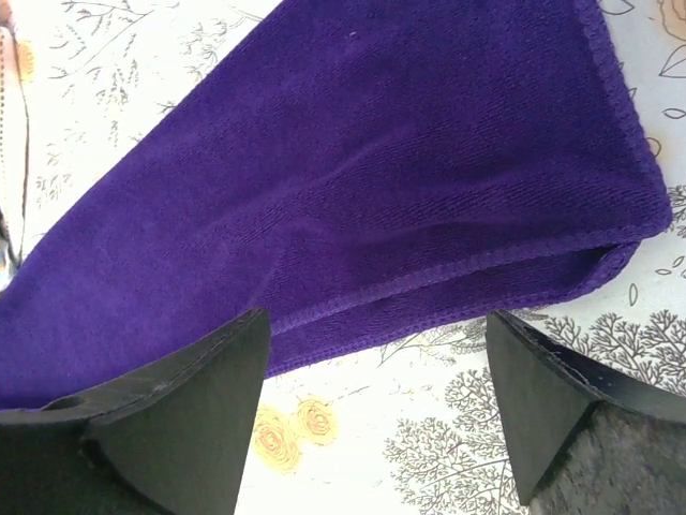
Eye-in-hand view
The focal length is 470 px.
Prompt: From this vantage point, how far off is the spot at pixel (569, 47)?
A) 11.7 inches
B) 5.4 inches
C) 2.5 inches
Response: B)

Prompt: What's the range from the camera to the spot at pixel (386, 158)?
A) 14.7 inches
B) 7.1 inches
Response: B)

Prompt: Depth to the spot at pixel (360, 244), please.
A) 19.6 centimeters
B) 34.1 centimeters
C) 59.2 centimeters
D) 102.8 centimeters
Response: A)

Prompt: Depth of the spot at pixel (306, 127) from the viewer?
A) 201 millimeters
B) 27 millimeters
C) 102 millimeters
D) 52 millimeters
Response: A)

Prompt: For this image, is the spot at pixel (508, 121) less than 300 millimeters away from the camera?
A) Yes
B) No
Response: A)

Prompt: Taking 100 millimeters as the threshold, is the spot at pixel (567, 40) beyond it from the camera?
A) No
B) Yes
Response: B)

